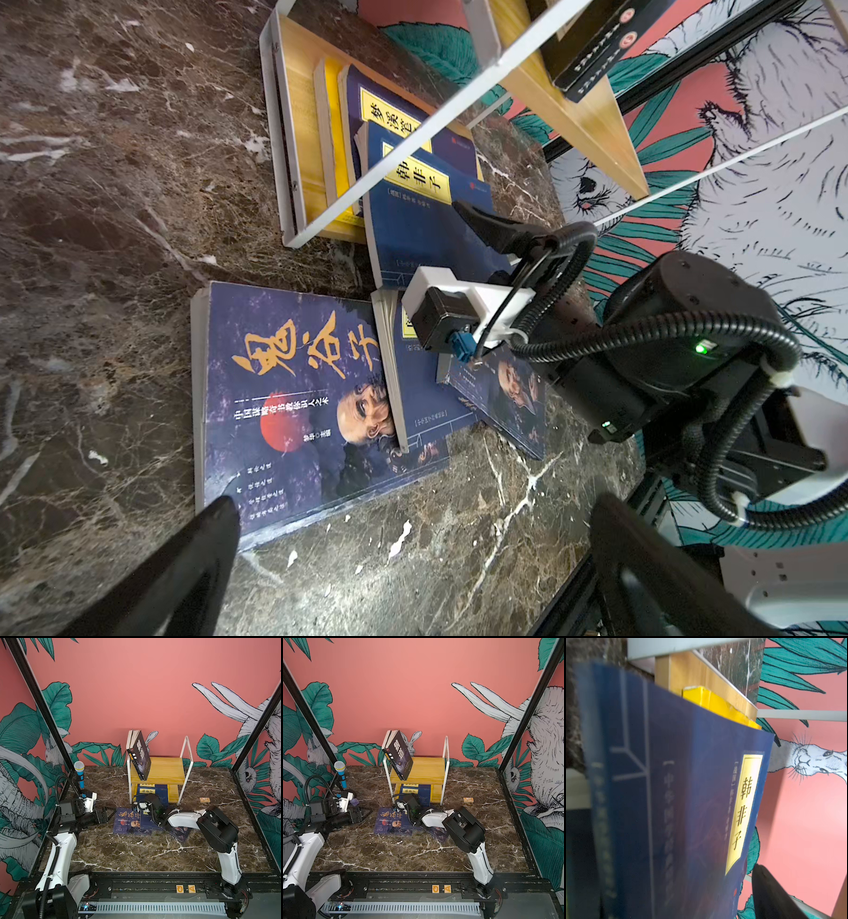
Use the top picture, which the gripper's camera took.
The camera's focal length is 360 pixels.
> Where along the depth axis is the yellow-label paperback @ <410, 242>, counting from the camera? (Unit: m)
Roughly 0.306m.
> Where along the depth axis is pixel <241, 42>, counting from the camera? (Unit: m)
Roughly 0.317m.
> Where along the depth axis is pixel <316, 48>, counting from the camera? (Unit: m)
Roughly 0.328m.
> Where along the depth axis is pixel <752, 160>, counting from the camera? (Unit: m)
Roughly 0.674m.
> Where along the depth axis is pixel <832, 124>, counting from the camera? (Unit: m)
Roughly 0.609m.
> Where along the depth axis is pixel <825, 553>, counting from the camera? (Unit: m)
Roughly 0.375m.
